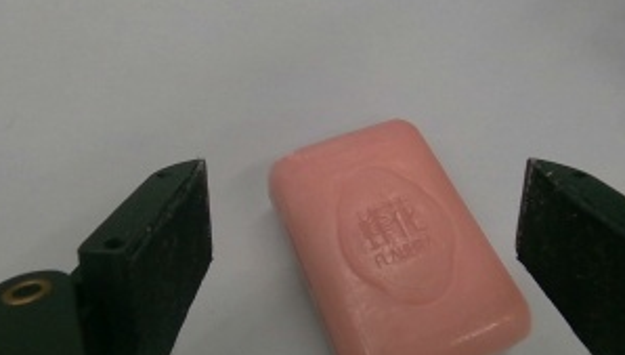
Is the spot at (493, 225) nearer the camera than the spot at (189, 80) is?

Yep

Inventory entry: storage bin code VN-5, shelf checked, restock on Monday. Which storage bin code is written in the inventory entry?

Bin code VN-5

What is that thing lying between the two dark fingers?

It is a pink bar of soap with lettering stamped into it.

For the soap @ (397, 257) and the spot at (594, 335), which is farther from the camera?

The soap @ (397, 257)

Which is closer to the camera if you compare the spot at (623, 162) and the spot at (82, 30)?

The spot at (623, 162)

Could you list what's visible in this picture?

A bar of soap and dark gripper fingers

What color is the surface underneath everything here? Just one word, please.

White

